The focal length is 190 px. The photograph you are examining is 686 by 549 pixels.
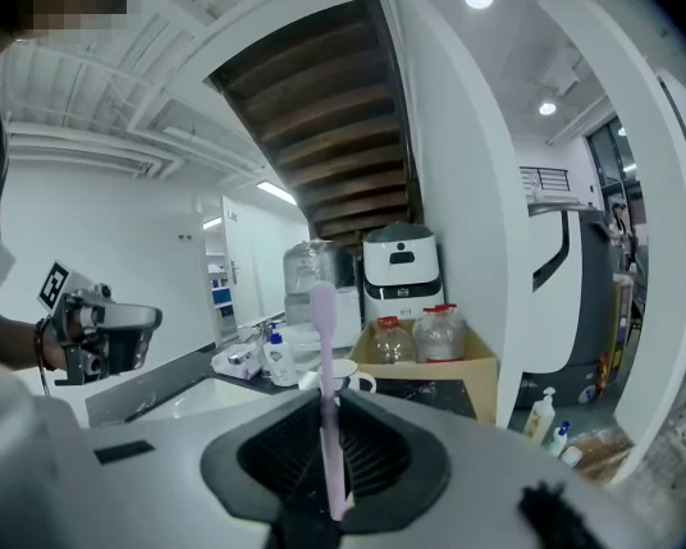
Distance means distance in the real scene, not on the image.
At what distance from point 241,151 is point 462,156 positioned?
2.49 meters

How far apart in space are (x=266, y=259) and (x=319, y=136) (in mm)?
2435

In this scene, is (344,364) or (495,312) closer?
(344,364)

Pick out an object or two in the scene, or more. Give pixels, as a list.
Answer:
- toothbrush (327, 387)

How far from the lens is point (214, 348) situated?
2.15m

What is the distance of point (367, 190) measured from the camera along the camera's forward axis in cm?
198.2

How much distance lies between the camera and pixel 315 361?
3.924 ft

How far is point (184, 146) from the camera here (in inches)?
55.59

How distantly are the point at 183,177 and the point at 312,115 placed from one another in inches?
73.69

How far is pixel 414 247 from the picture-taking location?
1.24 meters

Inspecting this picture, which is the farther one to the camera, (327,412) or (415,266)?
(415,266)

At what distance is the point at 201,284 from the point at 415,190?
111.55 inches

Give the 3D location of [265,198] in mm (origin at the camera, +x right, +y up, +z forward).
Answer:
(-1496, 1502, 3525)

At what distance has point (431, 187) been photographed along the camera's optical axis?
153.9 cm

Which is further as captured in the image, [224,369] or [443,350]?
[443,350]

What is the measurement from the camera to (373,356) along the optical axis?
38.69 inches

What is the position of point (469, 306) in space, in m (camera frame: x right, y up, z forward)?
(0.653, -0.155, 0.897)

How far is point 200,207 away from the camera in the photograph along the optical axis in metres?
2.20
